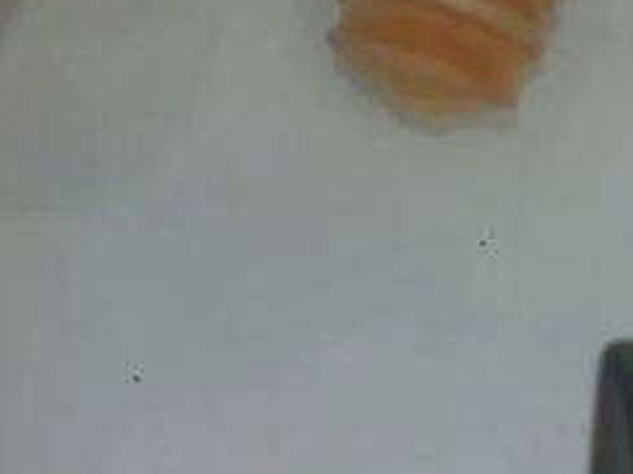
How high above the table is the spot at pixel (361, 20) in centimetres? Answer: around 3.3 centimeters
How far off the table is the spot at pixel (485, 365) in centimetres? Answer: around 0.0 centimeters
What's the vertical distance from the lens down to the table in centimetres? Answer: around 43.6 centimeters
